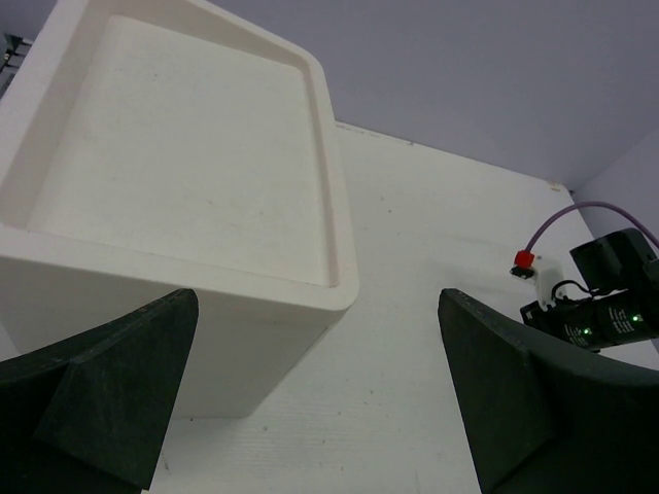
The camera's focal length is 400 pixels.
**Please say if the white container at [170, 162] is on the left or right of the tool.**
left

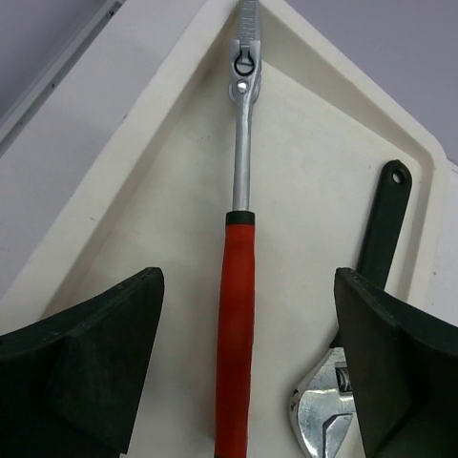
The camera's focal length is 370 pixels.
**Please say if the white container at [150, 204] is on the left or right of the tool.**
left

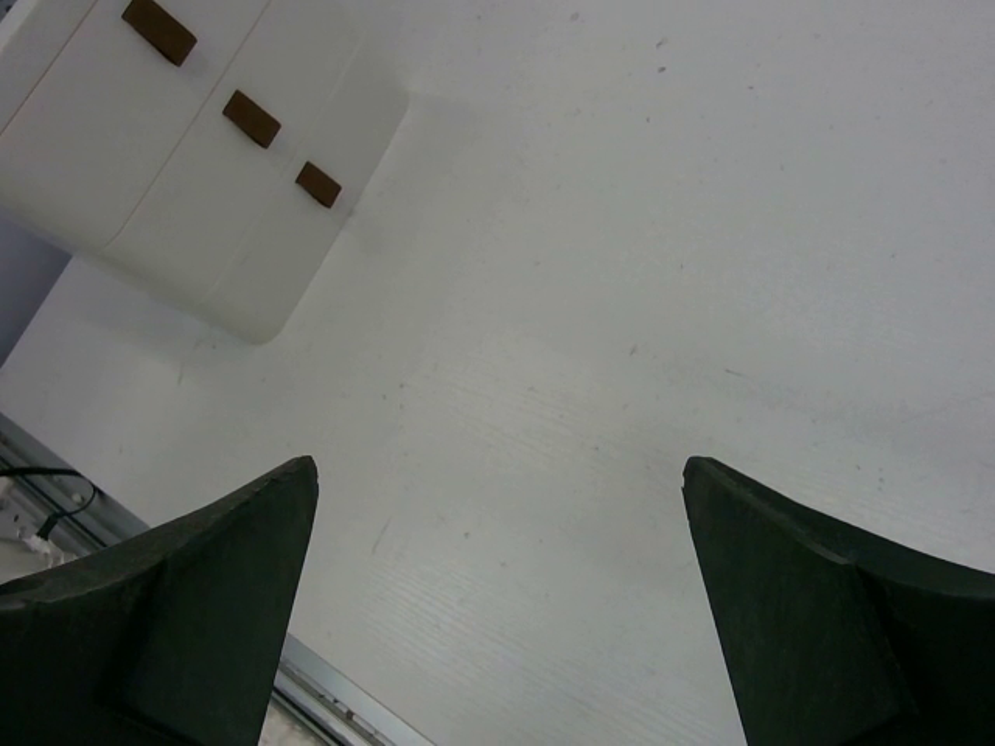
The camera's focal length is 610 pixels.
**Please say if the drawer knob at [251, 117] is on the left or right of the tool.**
left

